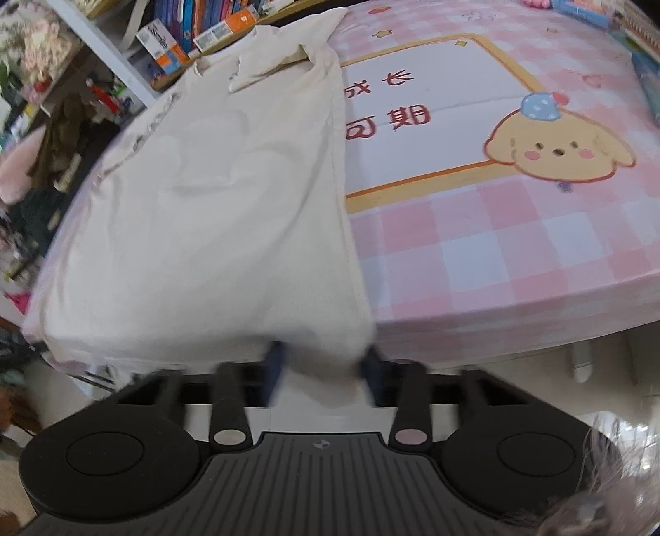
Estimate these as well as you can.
What depth would a depth sensor at the camera report for pixel column 510, row 103? (Unit: cm)
15.3 cm.
What depth would a depth sensor at the camera report for pixel column 309, row 385? (Unit: cm)
14.4 cm.
What depth would a depth sensor at the camera report for pixel column 529, row 201? (Unit: cm)
12.2 cm.
What depth would a depth sensor at the camera report for pixel column 306, row 68? (Unit: cm)
28.9 cm.
What depth would a depth sensor at the camera report for pixel column 202, row 229? (Unit: cm)
21.3 cm.
What depth would a depth sensor at the camera report for pixel column 519, row 417? (Unit: cm)
5.5 cm.
What's the range from the camera to pixel column 203, row 235? (Unit: cm)
20.9 cm.
need distance pixel column 309, row 385 to pixel column 519, row 417
(Unit: cm)
10.5 cm.
